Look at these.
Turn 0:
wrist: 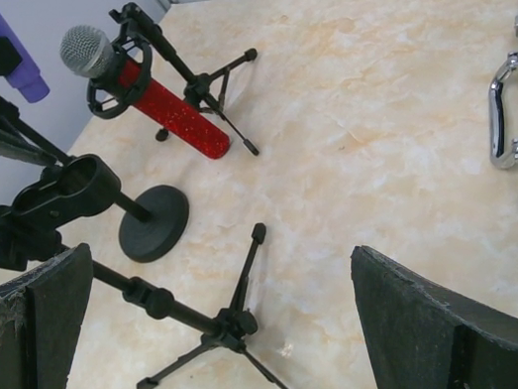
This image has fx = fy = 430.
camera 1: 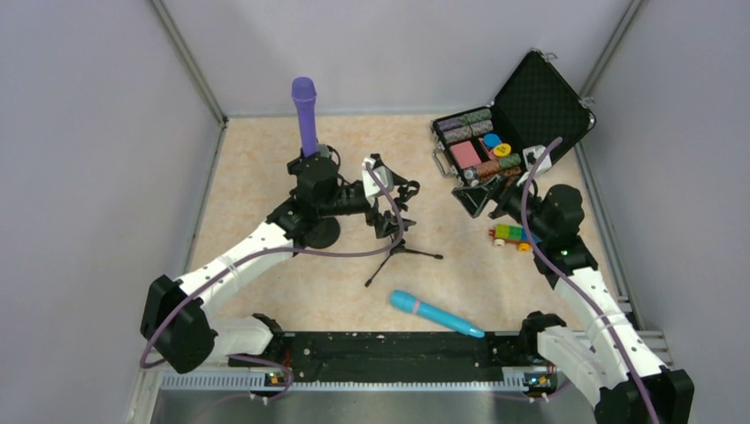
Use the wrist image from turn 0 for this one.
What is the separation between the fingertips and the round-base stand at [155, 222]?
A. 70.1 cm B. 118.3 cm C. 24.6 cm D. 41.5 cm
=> D. 41.5 cm
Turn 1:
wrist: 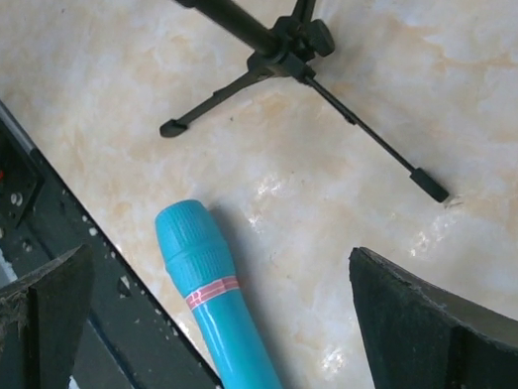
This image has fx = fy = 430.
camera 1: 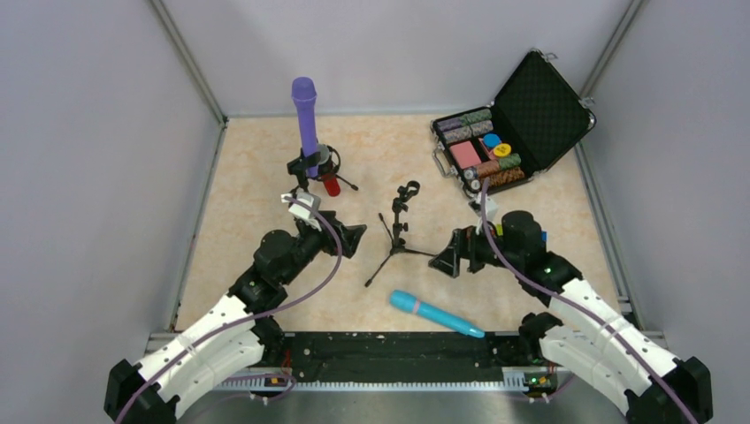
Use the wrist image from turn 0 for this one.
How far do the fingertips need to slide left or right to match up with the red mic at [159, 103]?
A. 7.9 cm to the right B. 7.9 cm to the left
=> B. 7.9 cm to the left
